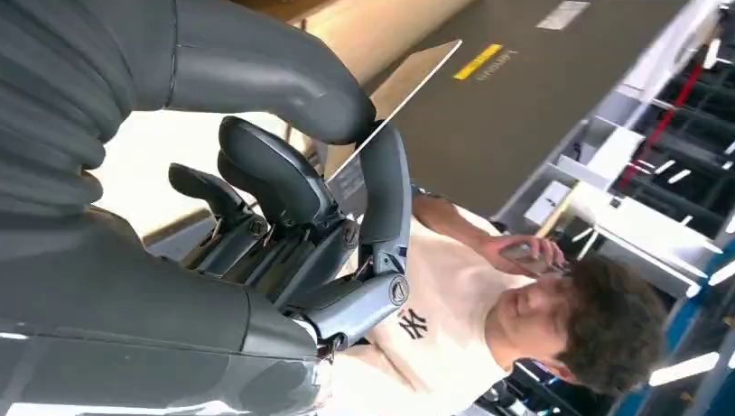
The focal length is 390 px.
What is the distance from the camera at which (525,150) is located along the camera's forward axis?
13.04 inches

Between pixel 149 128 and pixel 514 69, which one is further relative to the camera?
pixel 514 69

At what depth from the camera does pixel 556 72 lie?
0.394m

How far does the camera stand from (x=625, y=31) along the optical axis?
0.409m

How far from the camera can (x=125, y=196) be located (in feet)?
1.097

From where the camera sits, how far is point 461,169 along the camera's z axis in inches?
13.31

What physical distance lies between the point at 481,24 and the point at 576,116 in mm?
233

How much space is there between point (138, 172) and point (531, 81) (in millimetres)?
381

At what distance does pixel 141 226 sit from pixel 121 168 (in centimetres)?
6.7

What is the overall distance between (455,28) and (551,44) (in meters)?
0.138

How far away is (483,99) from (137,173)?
0.330 m

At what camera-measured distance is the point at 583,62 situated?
1.290 ft

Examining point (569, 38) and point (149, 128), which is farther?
point (569, 38)

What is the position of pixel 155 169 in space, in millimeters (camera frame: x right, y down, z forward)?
(-185, -34, 342)

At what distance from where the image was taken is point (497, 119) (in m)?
0.369

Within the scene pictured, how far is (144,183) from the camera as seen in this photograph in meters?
0.342

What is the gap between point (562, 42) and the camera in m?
0.427

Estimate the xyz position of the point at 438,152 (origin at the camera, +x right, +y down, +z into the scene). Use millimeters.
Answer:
(65, -51, 360)

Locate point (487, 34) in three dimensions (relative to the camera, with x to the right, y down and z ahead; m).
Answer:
(0.150, -0.217, 0.486)

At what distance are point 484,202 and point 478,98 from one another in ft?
0.480

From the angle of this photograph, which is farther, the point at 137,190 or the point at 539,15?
the point at 539,15
